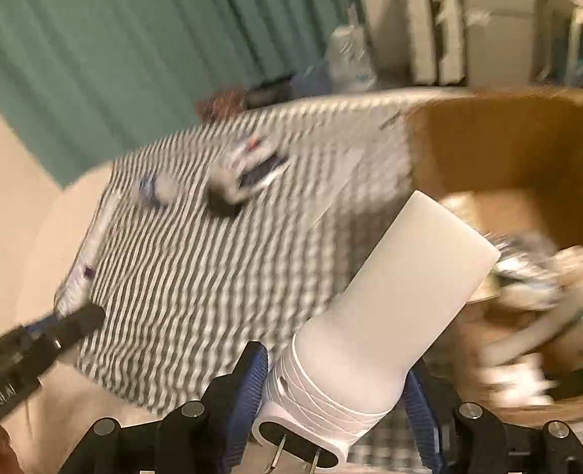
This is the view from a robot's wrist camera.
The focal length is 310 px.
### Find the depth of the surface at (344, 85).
about 147.0cm

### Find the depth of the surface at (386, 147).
about 41.2cm

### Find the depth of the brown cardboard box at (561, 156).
about 25.4cm

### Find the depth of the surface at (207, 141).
about 57.3cm

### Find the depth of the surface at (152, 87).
about 124.5cm

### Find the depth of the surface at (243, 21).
about 175.0cm

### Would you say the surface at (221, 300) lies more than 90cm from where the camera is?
no

